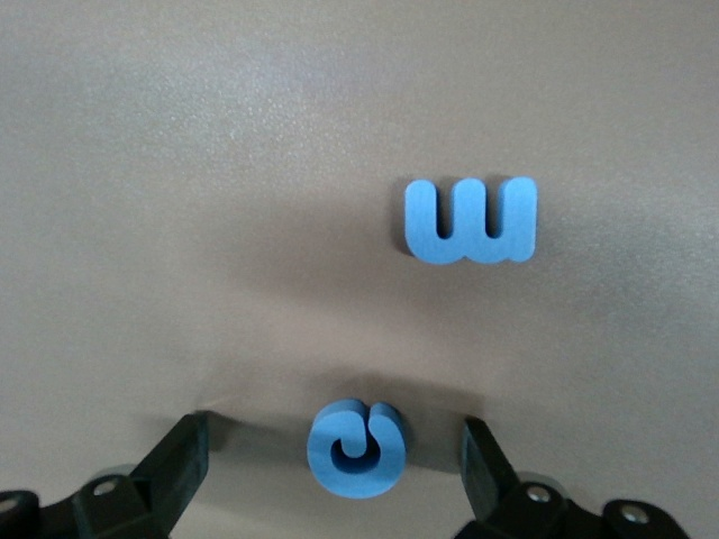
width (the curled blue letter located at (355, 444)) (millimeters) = 31
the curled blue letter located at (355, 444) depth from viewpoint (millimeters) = 138
